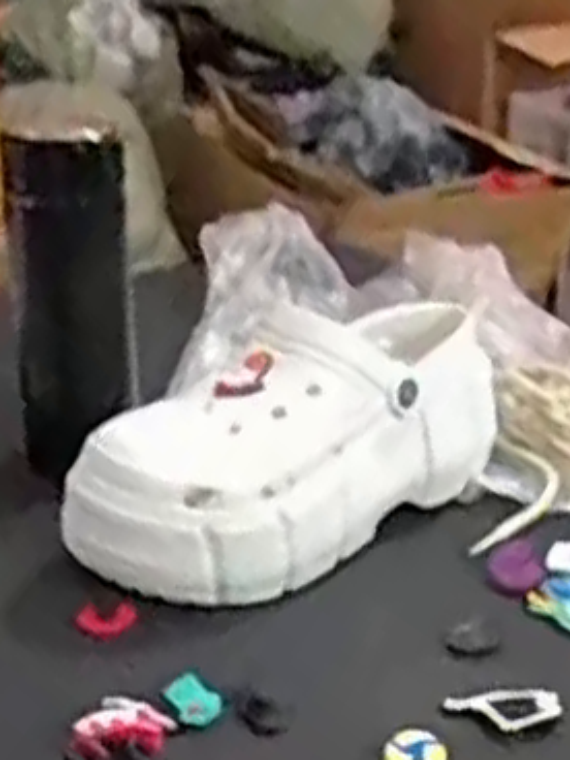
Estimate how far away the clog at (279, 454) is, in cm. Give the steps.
Edges: (69, 554), (476, 315)
Real span ≈ 24.2 cm
Apparent span = √((476 - 69)² + (554 - 315)²) = 472 px
Focal length ≈ 1420 px
Distance = focal length × real span / apparent span = 1420 × 24.2 / 472 = 72.8 cm
